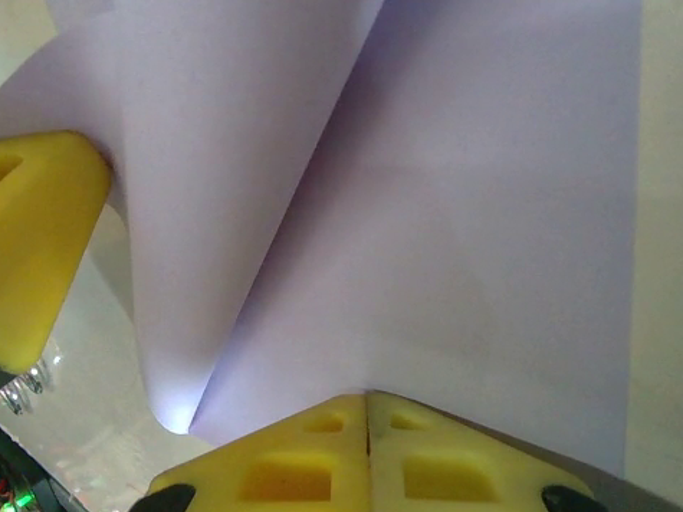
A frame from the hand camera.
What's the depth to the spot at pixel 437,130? ~6.3 centimeters
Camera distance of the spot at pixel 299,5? ~6.0 centimeters
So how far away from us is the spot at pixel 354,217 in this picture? ~7.8 centimeters
